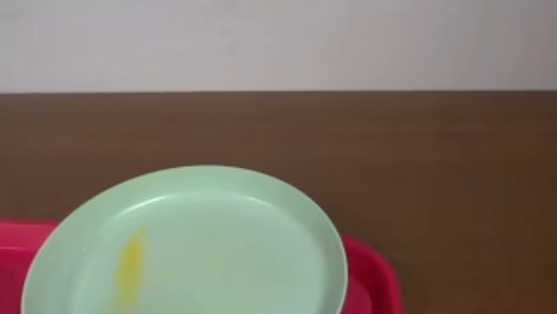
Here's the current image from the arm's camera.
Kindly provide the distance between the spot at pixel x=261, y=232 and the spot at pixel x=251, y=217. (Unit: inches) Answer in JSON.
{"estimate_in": 0.6}
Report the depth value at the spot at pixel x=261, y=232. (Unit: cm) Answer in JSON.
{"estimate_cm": 37.4}
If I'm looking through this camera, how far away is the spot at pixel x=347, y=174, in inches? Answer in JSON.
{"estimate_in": 18.6}
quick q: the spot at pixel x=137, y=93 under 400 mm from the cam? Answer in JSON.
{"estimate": false}
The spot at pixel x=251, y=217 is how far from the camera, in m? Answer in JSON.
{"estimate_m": 0.385}
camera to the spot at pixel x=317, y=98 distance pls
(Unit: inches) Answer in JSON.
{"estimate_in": 24.0}
